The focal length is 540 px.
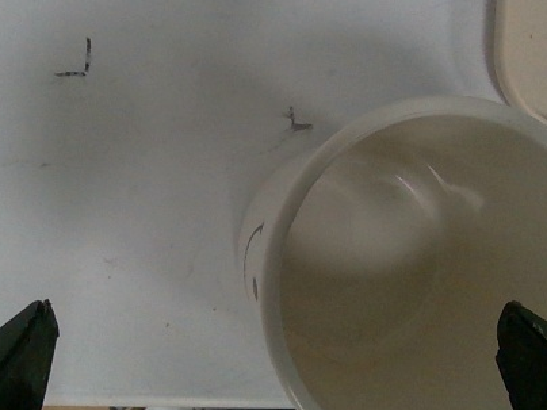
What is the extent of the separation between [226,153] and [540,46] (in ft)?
0.452

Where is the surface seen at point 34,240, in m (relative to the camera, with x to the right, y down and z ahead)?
(-0.089, 0.013, 0.194)

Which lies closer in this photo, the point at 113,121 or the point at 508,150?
the point at 508,150

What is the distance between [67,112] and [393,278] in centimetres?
14.1

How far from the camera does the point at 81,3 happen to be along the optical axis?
0.198m

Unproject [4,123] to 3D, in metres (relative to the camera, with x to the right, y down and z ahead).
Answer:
(-0.101, -0.030, 0.192)

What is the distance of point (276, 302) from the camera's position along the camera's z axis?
12.4 cm

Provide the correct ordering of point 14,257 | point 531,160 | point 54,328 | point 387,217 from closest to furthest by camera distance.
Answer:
1. point 54,328
2. point 531,160
3. point 14,257
4. point 387,217

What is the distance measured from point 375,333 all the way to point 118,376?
3.94 inches

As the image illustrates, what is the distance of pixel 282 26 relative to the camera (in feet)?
0.700

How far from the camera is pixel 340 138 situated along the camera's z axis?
127mm

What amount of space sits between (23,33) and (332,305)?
15.7 centimetres

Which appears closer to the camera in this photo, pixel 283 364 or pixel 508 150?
pixel 283 364

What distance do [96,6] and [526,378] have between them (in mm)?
184

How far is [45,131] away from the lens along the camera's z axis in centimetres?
19.5

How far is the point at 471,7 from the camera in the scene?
0.228m

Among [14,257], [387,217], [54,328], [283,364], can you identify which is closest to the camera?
[54,328]

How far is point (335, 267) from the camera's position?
0.700 ft

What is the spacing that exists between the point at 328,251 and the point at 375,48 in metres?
0.084

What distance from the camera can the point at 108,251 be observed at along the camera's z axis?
0.200 m

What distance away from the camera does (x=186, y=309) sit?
20.5cm

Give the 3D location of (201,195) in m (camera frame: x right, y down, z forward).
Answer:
(-0.028, -0.004, 0.206)

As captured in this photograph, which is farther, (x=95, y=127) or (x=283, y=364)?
(x=95, y=127)
